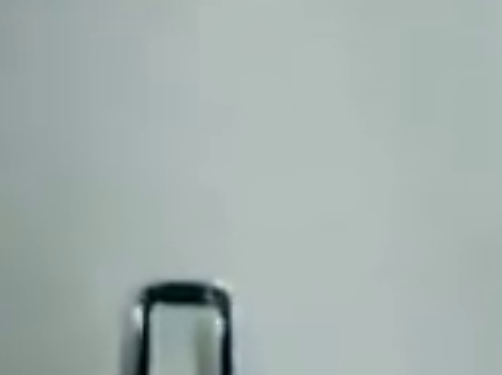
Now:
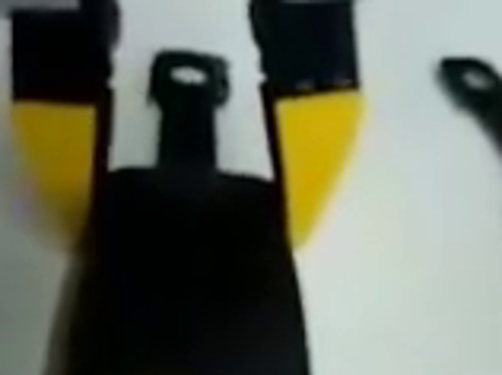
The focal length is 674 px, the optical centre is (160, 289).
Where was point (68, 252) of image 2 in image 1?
out of view
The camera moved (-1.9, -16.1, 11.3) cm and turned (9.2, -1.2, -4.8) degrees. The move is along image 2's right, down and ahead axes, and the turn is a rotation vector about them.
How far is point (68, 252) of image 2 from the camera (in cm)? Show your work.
In image 1: out of view, so can't triangulate
Depth ≈ 18.6 cm
